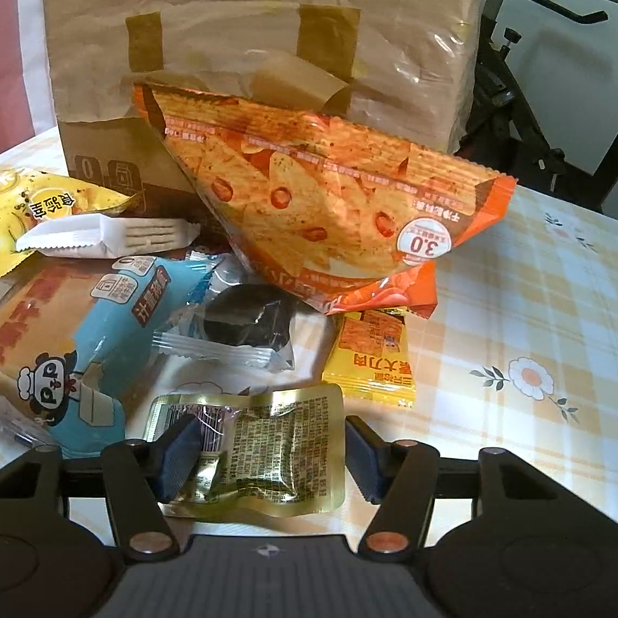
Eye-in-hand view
Operator: To keep the gold foil packet @ x=267, y=452 from colliding with the white wafer pack, which sideways direction in the image should it not be moved, right or left?
Robot: Left.
Operator: Suppose someone at the camera is told the white wafer pack is rightward of the small yellow packet @ x=372, y=360. Were they told the truth?
Robot: No.
Operator: Scrolling through this picture from its lower end, which of the gold foil packet @ x=267, y=452 or the white wafer pack do you come across first?
Robot: The gold foil packet.
Operator: If this photo were rotated 90 degrees clockwise, would the small yellow packet @ x=372, y=360 end up above or below the gold foil packet @ x=267, y=452?
Robot: Below.
